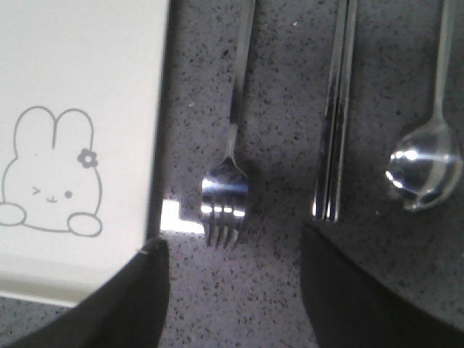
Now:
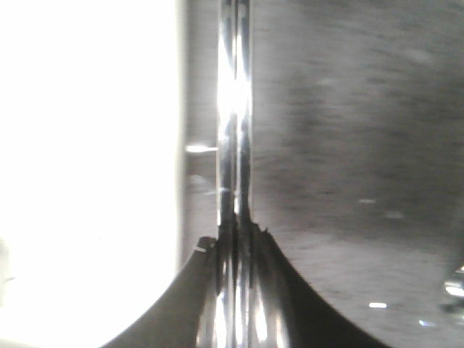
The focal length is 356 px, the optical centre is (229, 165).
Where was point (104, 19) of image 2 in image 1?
out of view
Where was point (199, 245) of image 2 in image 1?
on the gripper
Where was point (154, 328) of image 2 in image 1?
on the gripper
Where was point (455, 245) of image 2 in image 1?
[385, 132]
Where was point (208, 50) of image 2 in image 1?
out of view
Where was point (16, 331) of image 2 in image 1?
out of view
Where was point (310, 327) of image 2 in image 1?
on the gripper
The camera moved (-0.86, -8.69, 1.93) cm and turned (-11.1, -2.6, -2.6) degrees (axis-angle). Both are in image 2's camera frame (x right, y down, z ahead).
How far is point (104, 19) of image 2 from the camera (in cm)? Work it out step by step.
Match in image 1: out of view, so can't triangulate
Depth ~ 15.9 cm
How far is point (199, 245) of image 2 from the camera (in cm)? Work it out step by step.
Match in image 1: it moves with the camera, so can't triangulate
Depth ~ 10.6 cm
